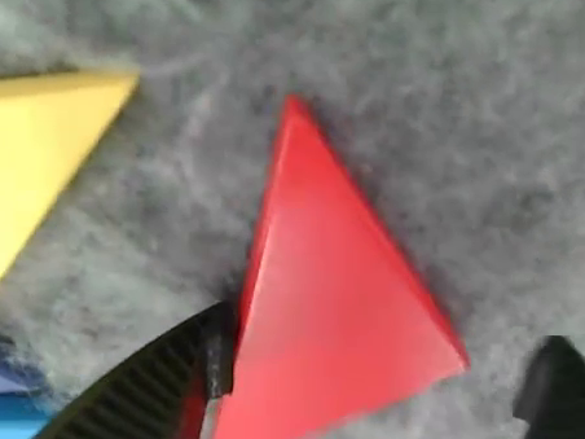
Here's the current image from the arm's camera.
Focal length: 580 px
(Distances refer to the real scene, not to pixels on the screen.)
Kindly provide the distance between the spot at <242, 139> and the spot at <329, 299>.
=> Approx. 0.036 m.
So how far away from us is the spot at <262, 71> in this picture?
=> Approx. 0.101 m.
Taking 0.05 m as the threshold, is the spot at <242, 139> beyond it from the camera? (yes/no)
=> Yes.
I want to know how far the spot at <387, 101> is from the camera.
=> Approx. 0.105 m.
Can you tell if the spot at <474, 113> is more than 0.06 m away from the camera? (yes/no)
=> Yes.
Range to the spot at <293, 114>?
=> Approx. 0.102 m.
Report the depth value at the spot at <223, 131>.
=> Approx. 0.107 m.
